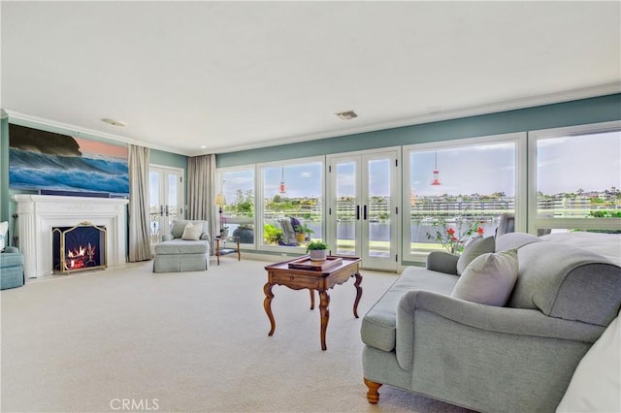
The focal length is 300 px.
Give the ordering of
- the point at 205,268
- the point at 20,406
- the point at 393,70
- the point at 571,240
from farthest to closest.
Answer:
the point at 205,268 → the point at 393,70 → the point at 571,240 → the point at 20,406

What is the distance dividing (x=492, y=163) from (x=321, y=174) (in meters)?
2.76

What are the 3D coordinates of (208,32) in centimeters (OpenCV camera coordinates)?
(-81, -137, 235)

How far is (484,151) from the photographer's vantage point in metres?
4.32

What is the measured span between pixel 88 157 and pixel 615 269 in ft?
21.4

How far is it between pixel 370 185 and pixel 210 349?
147 inches

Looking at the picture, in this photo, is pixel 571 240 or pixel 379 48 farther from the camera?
pixel 379 48

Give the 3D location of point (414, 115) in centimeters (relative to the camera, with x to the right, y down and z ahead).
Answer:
(157, -136, 448)

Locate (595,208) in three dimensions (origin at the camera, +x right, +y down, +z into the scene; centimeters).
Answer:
(352, 3, 368)

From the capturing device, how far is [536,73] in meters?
3.08

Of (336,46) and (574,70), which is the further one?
(574,70)

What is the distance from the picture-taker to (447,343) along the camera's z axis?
1370mm

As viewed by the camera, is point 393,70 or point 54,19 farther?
point 393,70

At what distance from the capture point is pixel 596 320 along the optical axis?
3.77ft

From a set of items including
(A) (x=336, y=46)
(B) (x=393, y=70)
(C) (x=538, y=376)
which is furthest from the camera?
(B) (x=393, y=70)

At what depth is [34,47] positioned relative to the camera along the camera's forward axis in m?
2.53

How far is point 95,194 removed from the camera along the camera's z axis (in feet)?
17.1

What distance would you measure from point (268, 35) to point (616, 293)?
8.53 ft

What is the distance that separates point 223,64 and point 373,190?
3.15m

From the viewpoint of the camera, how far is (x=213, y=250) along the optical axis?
22.2ft

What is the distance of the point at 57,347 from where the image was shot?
7.17ft

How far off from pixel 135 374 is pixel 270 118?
366 centimetres

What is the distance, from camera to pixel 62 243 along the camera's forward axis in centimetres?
465
